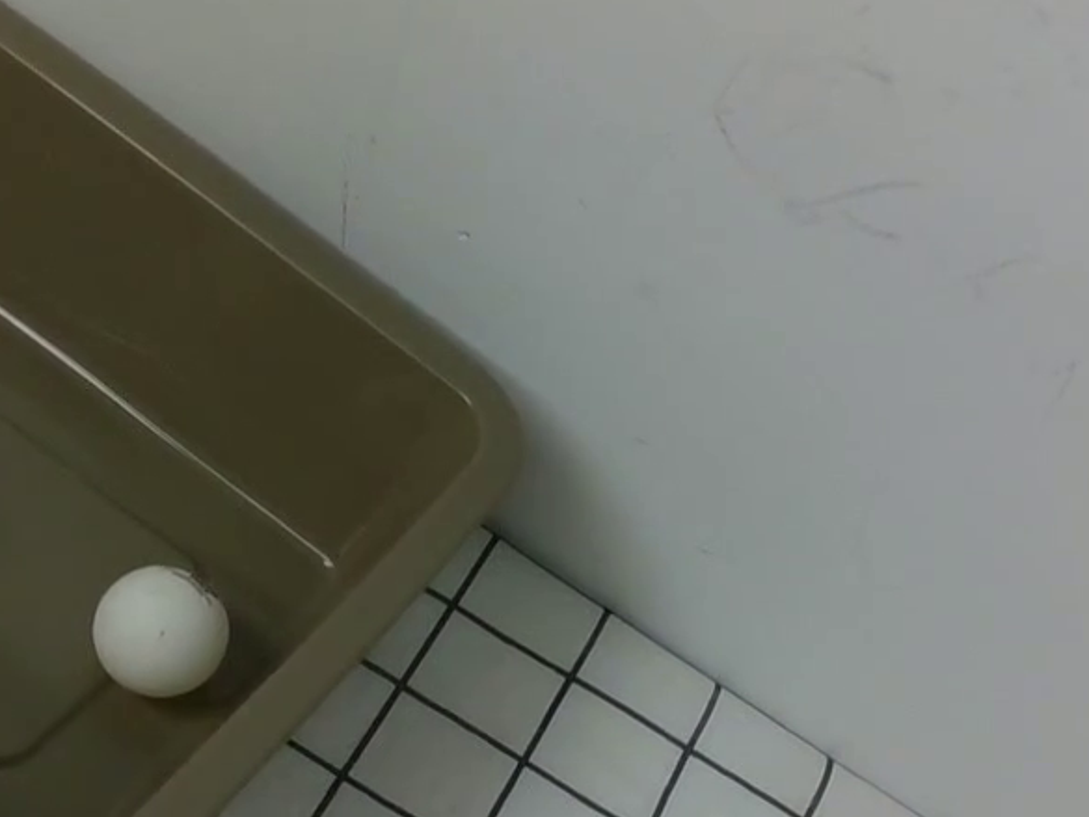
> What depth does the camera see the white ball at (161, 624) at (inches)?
Roughly 19.5 in from the viewpoint.
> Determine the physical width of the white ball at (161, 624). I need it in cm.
About 3.9 cm, judging by the image.
